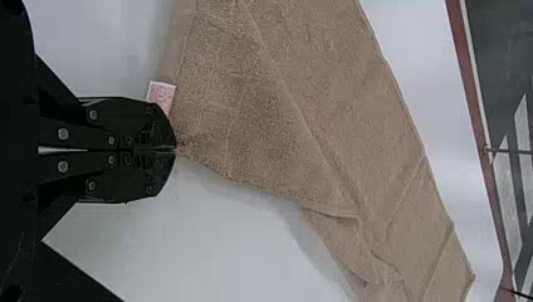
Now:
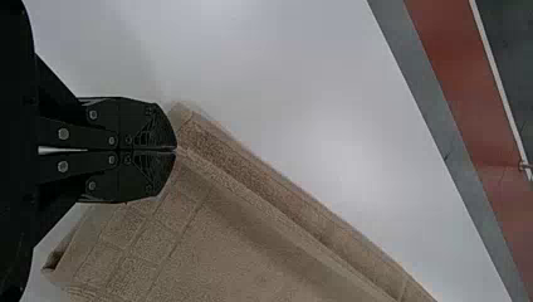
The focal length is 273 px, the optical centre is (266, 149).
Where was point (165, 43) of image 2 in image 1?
out of view
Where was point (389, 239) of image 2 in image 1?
[407, 93]
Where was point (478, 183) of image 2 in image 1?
hidden
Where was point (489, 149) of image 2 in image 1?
hidden
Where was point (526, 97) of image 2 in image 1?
[495, 87]
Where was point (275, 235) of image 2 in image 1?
[320, 27]
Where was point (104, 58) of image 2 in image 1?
out of view
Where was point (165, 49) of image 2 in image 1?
out of view
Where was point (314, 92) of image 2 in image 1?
out of view
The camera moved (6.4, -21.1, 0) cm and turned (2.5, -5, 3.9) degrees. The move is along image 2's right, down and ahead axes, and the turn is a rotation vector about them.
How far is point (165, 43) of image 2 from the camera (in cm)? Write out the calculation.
Match in image 1: out of view, so can't triangulate
Estimated depth ~ 23.3 cm
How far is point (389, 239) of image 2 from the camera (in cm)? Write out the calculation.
Match in image 1: (407, 93)
Lens distortion: small
Without the rotation = (407, 93) rotated by (-2.5, 5, -3.9) degrees = (433, 92)
Parallax in y = 92 - 239 = -147 px
Pixels from centre = 92 - 149 = -57 px
Depth = (focal length * move down - pixels from centre * move ahead) / parallax = (273 * (-21.1) - (-57) * 0) / (-147) = (-5760.3 - 0) / (-147) = -5760.3 / (-147) = 39.2 cm
